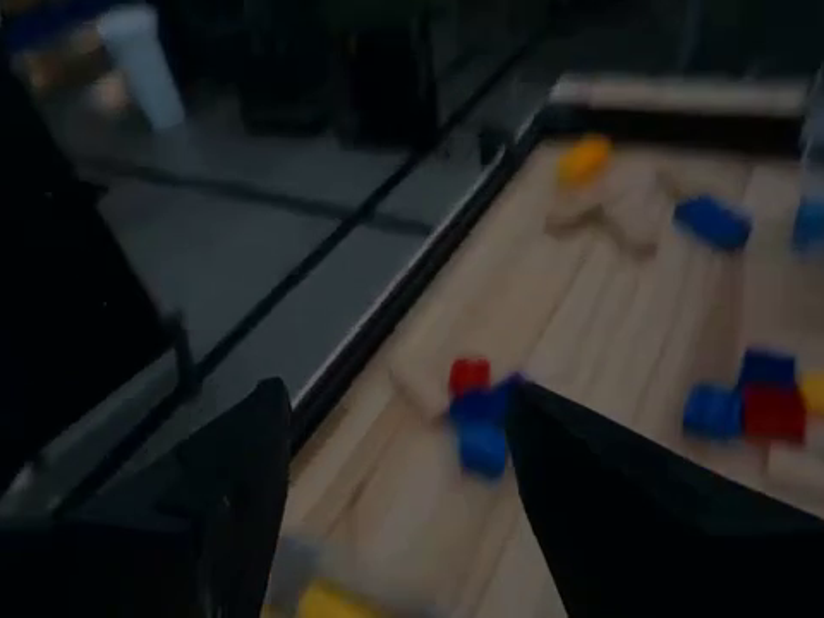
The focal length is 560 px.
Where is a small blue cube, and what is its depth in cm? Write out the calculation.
Location: (481, 438)
Edge pixels: (483, 424), (483, 476)
Size in pixels = 476 - 424 = 52 px
Actual size ≈ 3.7 cm
Distance from the camera = focal length * actual size / size in pixels = 560 * 3.7 / 52 = 39.8 cm
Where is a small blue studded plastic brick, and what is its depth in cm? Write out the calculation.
Location: (709, 414)
Edge pixels: (712, 385), (712, 438)
Size in pixels = 438 - 385 = 53 px
Actual size ≈ 3.9 cm
Distance from the camera = focal length * actual size / size in pixels = 560 * 3.9 / 53 = 41.2 cm
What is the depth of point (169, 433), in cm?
164.6
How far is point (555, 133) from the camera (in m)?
0.741
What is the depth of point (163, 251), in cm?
242.2
